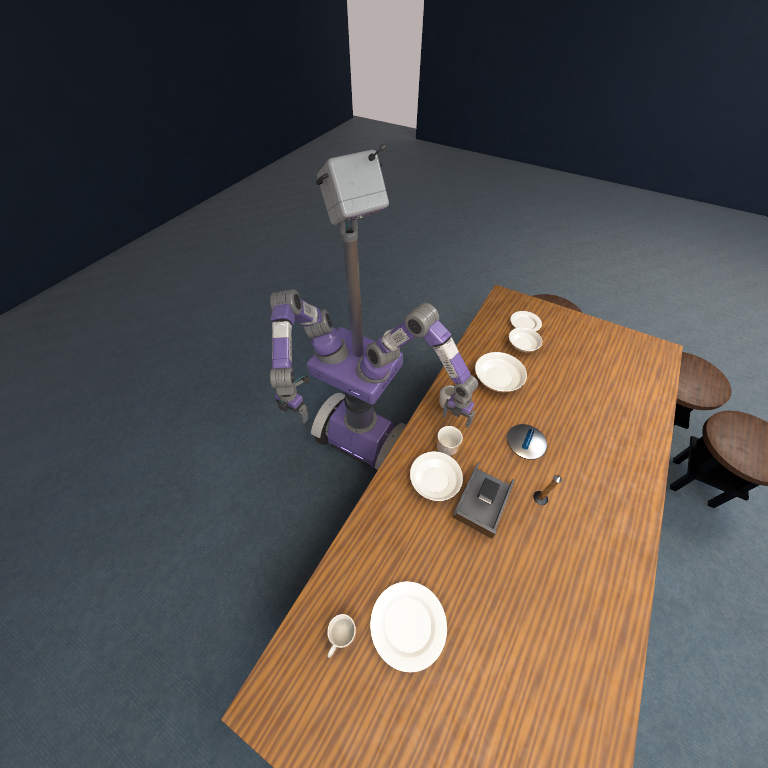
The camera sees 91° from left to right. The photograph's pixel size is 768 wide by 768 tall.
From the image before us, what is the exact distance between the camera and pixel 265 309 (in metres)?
3.400

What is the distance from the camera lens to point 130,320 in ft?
10.846

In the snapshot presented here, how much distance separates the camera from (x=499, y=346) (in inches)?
82.42

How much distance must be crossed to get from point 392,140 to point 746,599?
6491mm

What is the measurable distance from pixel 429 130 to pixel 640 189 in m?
3.054

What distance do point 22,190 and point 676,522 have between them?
214.33 inches

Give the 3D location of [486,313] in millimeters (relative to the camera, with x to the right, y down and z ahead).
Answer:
(619, -425, 2261)

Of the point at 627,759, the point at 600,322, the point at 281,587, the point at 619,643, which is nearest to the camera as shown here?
the point at 627,759

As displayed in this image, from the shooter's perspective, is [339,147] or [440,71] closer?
[440,71]

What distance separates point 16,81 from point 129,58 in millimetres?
984

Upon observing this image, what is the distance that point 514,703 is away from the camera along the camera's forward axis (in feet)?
3.807

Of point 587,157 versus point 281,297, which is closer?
point 281,297

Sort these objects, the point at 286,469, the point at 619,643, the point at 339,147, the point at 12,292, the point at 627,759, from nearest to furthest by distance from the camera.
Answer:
the point at 627,759 < the point at 619,643 < the point at 286,469 < the point at 12,292 < the point at 339,147

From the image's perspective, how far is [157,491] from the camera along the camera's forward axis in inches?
92.49

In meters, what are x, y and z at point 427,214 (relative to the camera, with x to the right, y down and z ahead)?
(0.516, -2.009, 4.442)

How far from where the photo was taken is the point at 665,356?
6.728ft

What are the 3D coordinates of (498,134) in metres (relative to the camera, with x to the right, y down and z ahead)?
(1.603, -3.493, 5.246)

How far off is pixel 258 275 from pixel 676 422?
362.1 centimetres

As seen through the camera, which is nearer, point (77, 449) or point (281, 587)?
point (281, 587)

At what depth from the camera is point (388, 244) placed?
4.051m

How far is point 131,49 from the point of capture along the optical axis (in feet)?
11.156

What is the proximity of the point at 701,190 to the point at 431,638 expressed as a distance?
592.6 cm

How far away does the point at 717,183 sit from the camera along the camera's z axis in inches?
175.40
